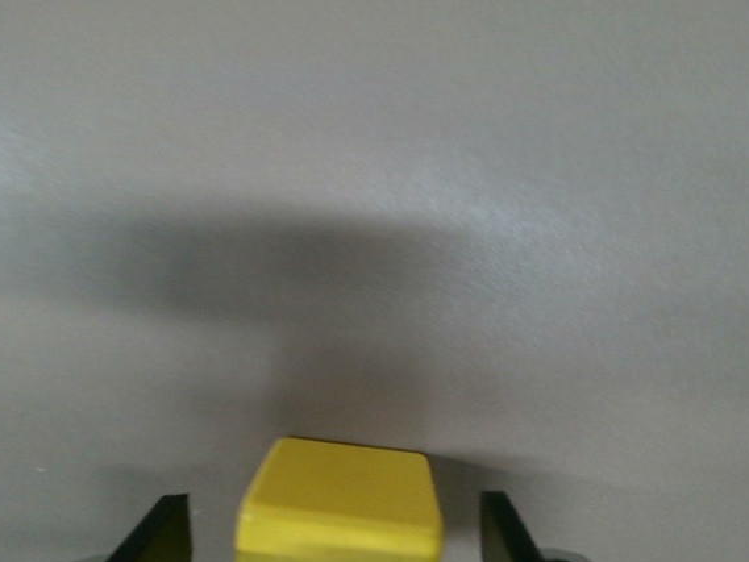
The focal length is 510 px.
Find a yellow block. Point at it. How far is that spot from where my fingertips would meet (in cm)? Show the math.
Where the fingertips would meet: at (335, 503), depth ≈ 16.4 cm
Yellow block: at (337, 545), depth ≈ 12.3 cm
Forward = object depth - fingertip depth = 12.3 - 16.4 = -4.1 cm
Right of the fingertips ≈ 0.3 cm
Down from the fingertips ≈ -0.5 cm
Distance = √(forward² + right² + down²) = √((-4.1)² + 0.3² + (-0.5)²) = 4.1 cm
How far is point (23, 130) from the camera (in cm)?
15.0
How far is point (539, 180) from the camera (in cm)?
14.9
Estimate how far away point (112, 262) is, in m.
0.15
